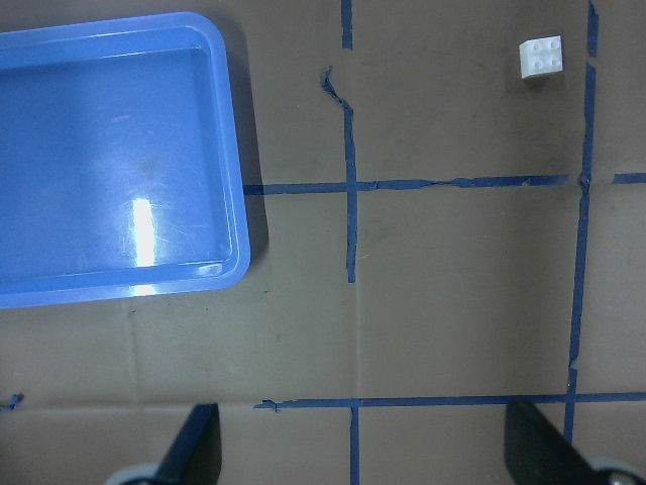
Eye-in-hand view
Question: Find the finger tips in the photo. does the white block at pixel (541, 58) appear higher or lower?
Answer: higher

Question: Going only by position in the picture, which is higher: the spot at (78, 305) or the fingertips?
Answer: the spot at (78, 305)

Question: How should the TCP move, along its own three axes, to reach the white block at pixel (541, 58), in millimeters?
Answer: right: 189 millimeters, up: 204 millimeters, forward: 293 millimeters

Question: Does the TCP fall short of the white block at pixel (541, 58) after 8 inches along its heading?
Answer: yes

